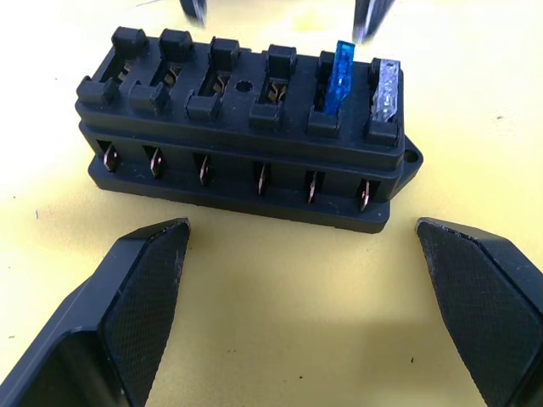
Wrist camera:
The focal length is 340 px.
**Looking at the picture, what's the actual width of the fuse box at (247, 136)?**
The fuse box at (247, 136) is roughly 0.047 m across.

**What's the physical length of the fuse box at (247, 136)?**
The span of the fuse box at (247, 136) along its longest direction is 0.102 m.

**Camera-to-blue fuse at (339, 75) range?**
The camera depth at the blue fuse at (339, 75) is 0.086 m.

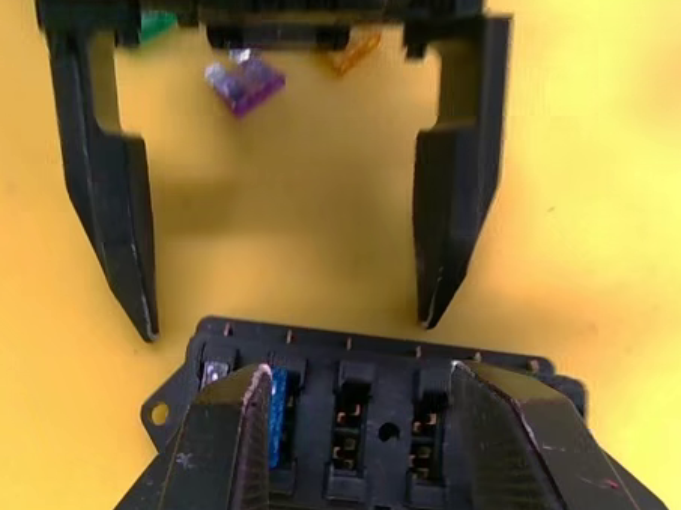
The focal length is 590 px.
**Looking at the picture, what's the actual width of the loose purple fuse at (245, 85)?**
The loose purple fuse at (245, 85) is roughly 0.018 m across.

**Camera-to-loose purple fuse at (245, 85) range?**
The camera depth at the loose purple fuse at (245, 85) is 0.173 m.

